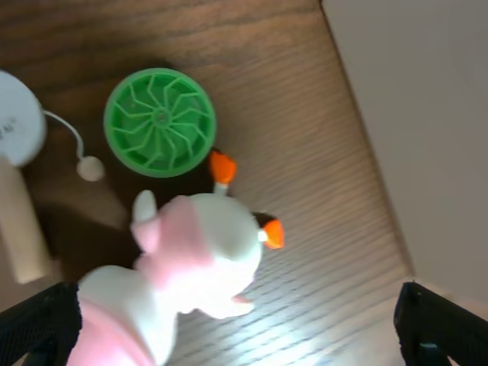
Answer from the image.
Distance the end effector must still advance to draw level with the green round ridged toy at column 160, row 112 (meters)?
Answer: 0.082
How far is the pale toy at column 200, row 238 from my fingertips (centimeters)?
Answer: 4.8
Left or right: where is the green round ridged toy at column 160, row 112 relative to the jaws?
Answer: left
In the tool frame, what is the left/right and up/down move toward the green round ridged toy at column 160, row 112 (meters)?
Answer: 0.033 left, 0.035 up
